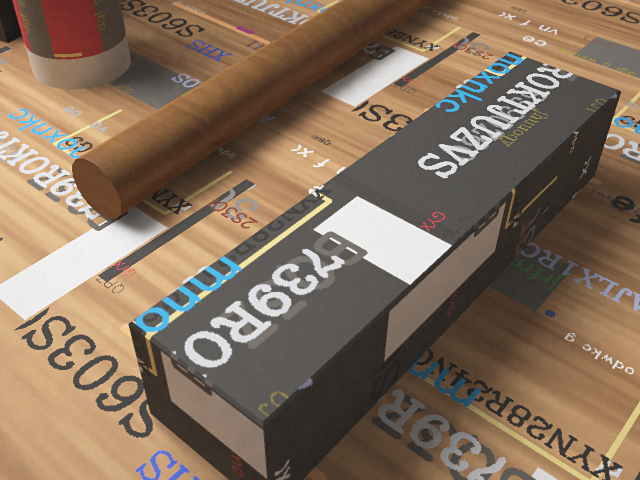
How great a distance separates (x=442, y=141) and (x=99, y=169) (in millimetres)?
115

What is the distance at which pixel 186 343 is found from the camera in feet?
0.570

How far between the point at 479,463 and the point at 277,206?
0.121 metres

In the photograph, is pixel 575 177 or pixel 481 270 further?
pixel 575 177

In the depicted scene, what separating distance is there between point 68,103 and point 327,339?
0.207 m

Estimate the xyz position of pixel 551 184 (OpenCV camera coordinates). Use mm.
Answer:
(78, -19, 246)

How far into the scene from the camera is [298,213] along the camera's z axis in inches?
8.26

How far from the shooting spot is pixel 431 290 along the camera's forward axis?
0.201 metres

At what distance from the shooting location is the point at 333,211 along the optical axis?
0.691ft

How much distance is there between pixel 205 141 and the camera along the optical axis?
0.916 ft

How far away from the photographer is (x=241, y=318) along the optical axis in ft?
0.590

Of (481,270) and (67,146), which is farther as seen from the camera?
(67,146)

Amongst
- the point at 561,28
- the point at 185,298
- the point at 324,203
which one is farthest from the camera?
the point at 561,28

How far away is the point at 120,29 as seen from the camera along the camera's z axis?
33.6 centimetres

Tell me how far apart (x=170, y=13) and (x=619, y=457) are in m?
0.312

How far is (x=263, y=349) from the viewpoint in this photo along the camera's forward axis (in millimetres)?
173

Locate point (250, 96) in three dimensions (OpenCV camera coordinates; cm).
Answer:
(-2.8, -5.7, 29.4)
